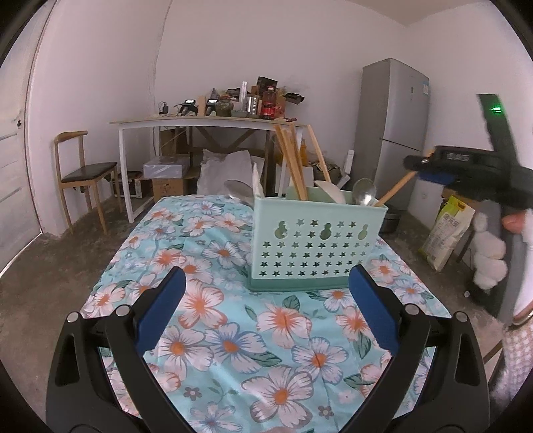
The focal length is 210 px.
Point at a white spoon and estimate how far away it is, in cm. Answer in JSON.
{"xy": [329, 190], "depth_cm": 25.5}
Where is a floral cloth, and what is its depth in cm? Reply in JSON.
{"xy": [213, 319], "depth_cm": 22.0}
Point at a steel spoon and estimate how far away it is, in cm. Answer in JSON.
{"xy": [240, 193], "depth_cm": 29.4}
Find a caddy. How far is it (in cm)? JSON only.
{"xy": [316, 245], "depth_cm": 26.8}
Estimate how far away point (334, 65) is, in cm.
189.7
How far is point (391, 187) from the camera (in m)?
1.911
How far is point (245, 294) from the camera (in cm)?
26.1
